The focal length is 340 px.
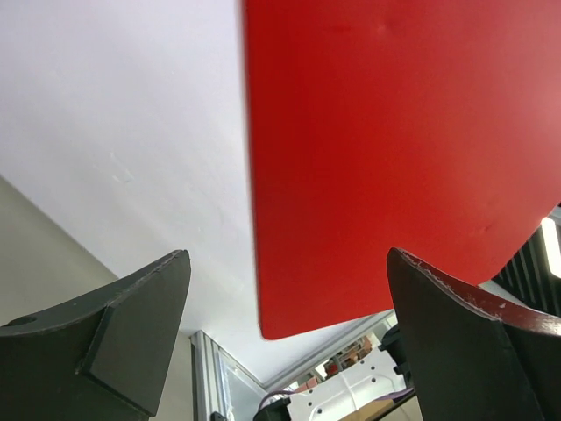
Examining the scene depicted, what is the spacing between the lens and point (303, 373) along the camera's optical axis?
0.93m

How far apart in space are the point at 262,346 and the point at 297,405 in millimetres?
340

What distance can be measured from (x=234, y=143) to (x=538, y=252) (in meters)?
3.33

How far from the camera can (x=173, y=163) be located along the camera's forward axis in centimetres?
65.1

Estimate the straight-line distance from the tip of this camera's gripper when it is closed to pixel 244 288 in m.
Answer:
0.69

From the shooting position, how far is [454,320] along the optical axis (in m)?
0.09

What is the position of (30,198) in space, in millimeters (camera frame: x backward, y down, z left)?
(-557, -20, 419)

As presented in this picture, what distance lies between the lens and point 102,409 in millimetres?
82

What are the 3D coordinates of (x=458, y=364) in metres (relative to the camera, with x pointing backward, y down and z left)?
(-0.086, 0.039, -0.044)

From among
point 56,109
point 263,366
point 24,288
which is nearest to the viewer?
point 24,288

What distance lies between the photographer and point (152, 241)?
0.70m

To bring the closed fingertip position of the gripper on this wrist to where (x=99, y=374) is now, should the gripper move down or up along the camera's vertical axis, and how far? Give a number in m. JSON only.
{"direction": "down", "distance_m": 0.019}

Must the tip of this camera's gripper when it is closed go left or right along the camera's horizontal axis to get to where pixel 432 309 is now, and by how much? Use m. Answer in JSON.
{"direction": "right", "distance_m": 0.043}

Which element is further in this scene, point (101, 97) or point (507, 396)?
point (101, 97)

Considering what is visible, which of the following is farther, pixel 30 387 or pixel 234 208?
pixel 234 208

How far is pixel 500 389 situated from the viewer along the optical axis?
0.226 ft

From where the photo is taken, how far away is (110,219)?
25.94 inches

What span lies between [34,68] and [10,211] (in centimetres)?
22.8

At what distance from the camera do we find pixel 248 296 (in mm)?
825

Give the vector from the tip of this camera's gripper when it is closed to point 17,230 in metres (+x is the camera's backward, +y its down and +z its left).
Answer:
(-0.336, 0.008, 0.385)

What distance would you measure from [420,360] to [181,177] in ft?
2.03

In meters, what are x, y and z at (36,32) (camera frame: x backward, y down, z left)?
(-0.515, -0.272, 0.378)

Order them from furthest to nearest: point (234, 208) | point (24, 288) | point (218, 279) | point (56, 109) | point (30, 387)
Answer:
point (218, 279) → point (234, 208) → point (56, 109) → point (24, 288) → point (30, 387)

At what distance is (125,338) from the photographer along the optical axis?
92mm

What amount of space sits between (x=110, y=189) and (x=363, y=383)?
0.56 metres

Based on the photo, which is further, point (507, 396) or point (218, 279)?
point (218, 279)

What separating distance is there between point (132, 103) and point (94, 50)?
95 millimetres
